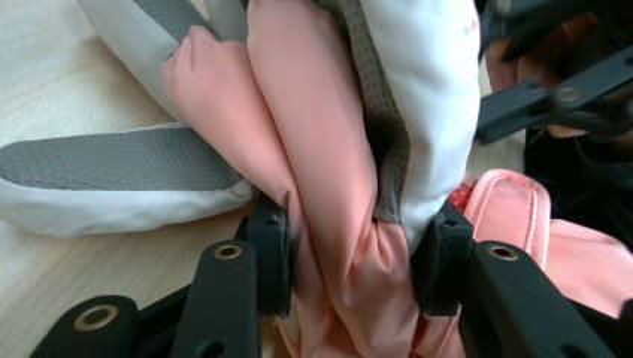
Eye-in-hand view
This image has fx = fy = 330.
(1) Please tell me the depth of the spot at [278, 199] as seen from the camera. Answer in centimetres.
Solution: 8.2cm
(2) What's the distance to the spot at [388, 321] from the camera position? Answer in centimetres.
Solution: 8.4cm
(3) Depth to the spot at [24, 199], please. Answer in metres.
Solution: 0.070m
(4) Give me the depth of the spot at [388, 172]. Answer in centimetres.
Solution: 7.7cm
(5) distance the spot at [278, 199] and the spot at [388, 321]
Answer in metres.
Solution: 0.043m
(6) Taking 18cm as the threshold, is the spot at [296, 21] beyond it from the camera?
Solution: no
